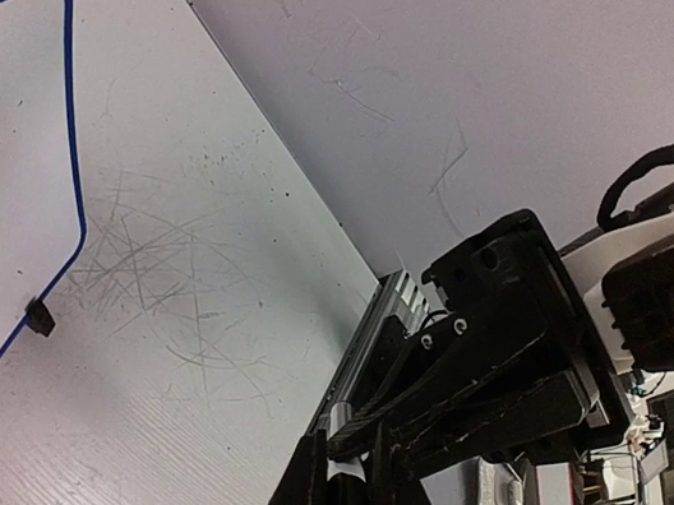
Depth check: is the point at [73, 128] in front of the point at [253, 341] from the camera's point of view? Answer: Yes
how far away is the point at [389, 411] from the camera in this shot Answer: Approximately 120mm.
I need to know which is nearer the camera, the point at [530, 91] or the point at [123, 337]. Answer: The closer one is the point at [123, 337].
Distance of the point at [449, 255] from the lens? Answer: It's 177mm away.
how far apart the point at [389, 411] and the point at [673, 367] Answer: Just about 87mm.
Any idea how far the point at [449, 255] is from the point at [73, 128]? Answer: My estimate is 232mm.
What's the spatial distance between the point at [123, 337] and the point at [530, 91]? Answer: ~539mm
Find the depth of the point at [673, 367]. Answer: About 99mm.
